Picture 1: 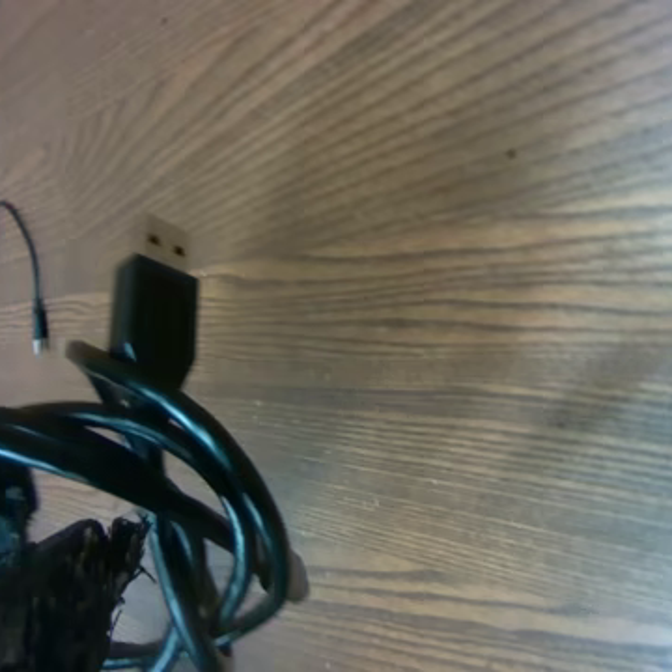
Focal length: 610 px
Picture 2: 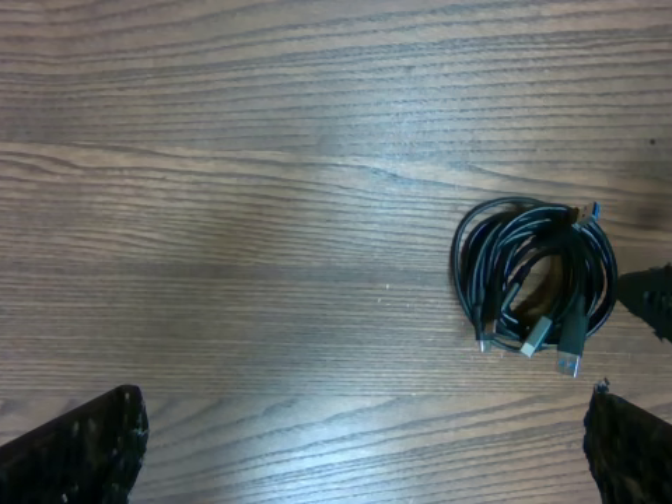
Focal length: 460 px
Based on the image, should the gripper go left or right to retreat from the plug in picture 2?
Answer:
left
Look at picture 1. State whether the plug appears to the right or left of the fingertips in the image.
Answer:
left
